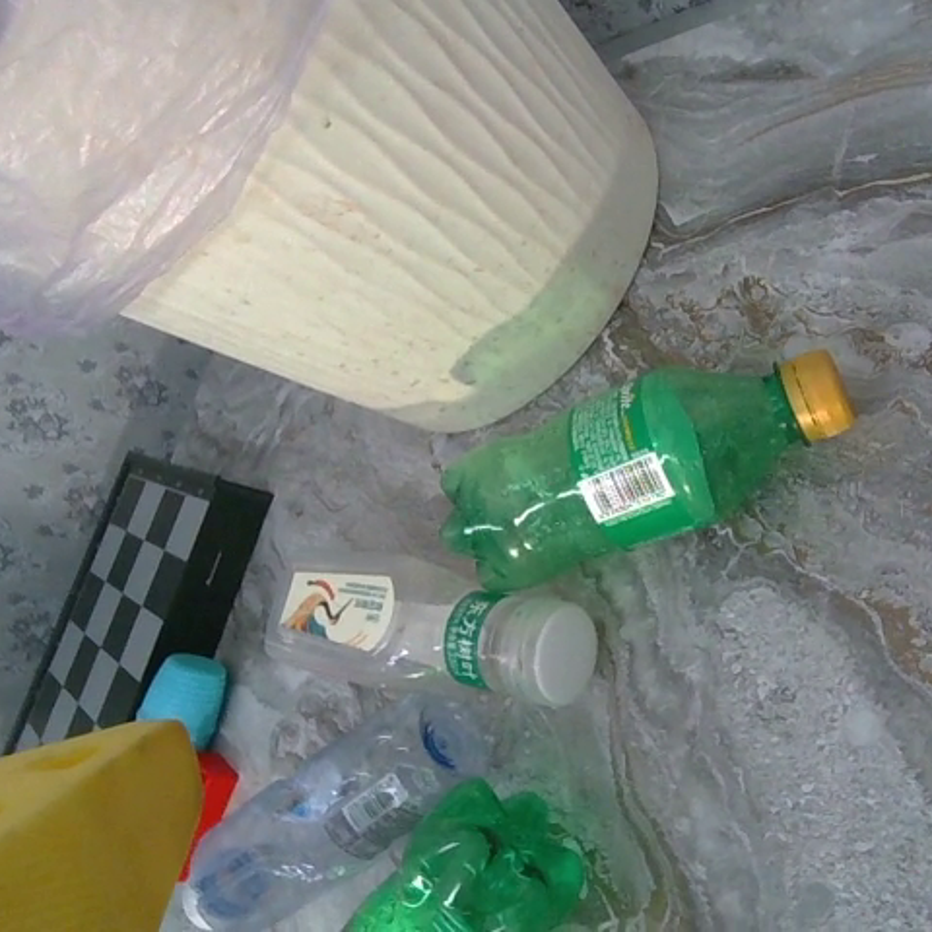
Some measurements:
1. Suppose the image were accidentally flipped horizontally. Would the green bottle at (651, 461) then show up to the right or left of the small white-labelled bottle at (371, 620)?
left
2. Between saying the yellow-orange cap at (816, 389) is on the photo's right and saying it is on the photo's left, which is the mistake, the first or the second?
the second
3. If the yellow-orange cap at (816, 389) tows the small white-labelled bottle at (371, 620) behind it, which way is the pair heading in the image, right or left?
right
